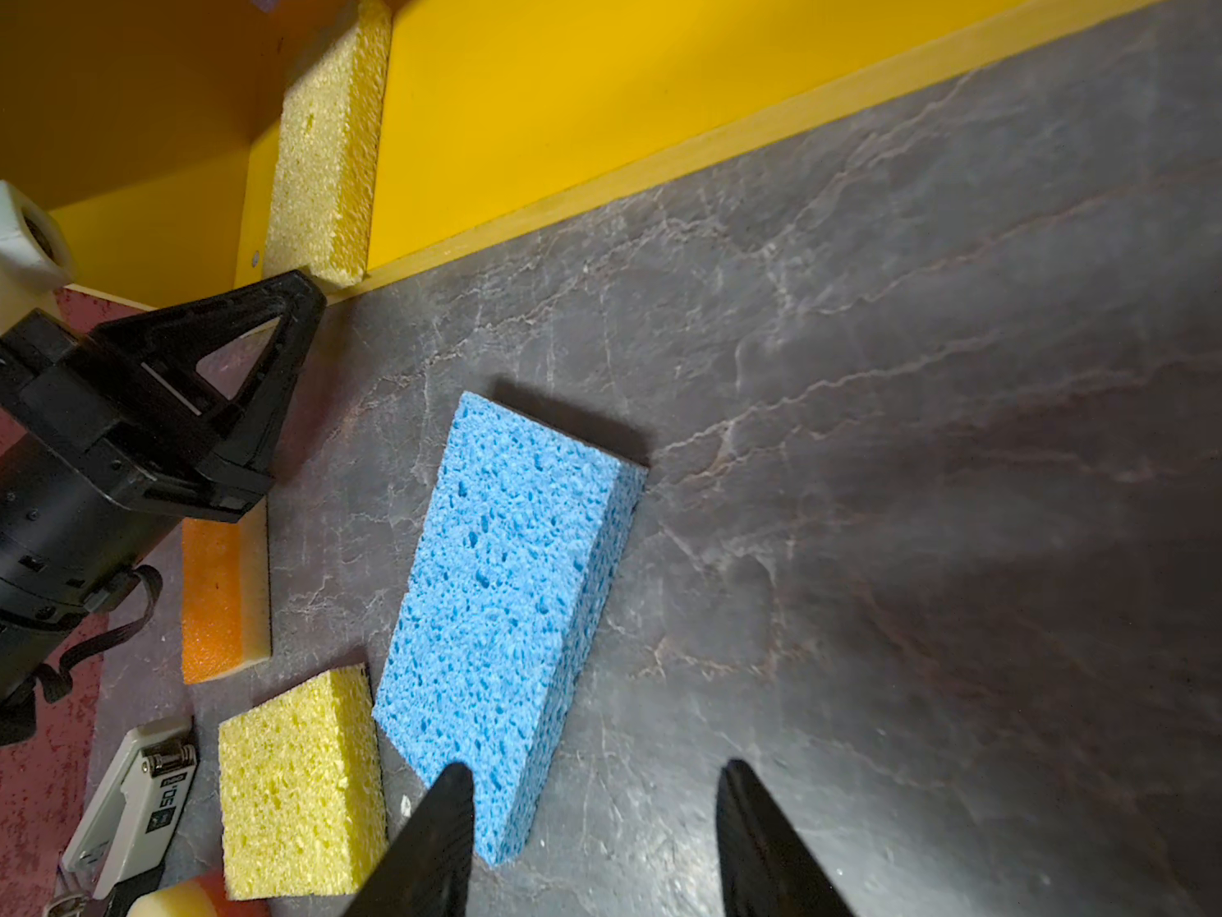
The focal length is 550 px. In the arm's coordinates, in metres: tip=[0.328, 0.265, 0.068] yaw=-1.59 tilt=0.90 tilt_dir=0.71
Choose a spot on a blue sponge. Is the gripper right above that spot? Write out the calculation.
Blue sponge: at (533, 498)
Spot straight below the gripper: (732, 732)
Offset right in the picture ≈ -0.054 m
Offset up in the picture ≈ 0.058 m
Picture right, in the arm's axes = (cos(yaw), sin(yaw)) = (cos(-1.59), sin(-1.59)) = (-0.019, -1.000)
Picture up, in the arm's axes = (-sin(yaw), cos(yaw)) = (1.000, -0.019)
Move = offset right × picture right + offset up × picture up = -0.054 × (-0.019, -1.000) + 0.058 × (1.000, -0.019) = (0.059, 0.053) m
Goal = tip + move = (0.328, 0.265) + (0.059, 0.053) = (0.387, 0.318) m
Distance to move = √(0.059² + 0.053²) = 0.079 m
Lined up (within 0.02 m)? 0.079 ≥ 0.02, so no
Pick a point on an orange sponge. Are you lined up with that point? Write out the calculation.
Orange sponge: at (227, 638)
Spot straight below the gripper: (732, 732)
Offset right in the picture ≈ -0.265 m
Offset up in the picture ≈ 0.006 m
Picture right, in the arm's axes = (cos(yaw), sin(yaw)) = (cos(-1.59), sin(-1.59)) = (-0.019, -1.000)
Picture up, in the arm's axes = (-sin(yaw), cos(yaw)) = (1.000, -0.019)
Move = offset right × picture right + offset up × picture up = -0.265 × (-0.019, -1.000) + 0.006 × (1.000, -0.019) = (0.011, 0.265) m
Goal = tip + move = (0.328, 0.265) + (0.011, 0.265) = (0.339, 0.530) m
Distance to move = √(0.011² + 0.265²) = 0.265 m
Lined up (within 0.02 m)? 0.265 ≥ 0.02, so no
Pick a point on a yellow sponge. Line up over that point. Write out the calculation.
Yellow sponge: at (297, 751)
Spot straight below the gripper: (732, 732)
Offset right in the picture ≈ -0.189 m
Offset up in the picture ≈ -0.034 m
Picture right, in the arm's axes = (cos(yaw), sin(yaw)) = (cos(-1.59), sin(-1.59)) = (-0.019, -1.000)
Picture up, in the arm's axes = (-sin(yaw), cos(yaw)) = (1.000, -0.019)
Move = offset right × picture right + offset up × picture up = -0.189 × (-0.019, -1.000) + (-0.034) × (1.000, -0.019) = (-0.030, 0.190) m
Goal = tip + move = (0.328, 0.265) + (-0.030, 0.190) = (0.298, 0.455) m
Distance to move = √((-0.030)² + 0.190²) = 0.192 m
Lined up before the move (within 0.02 m)? 0.192 ≥ 0.02, so no
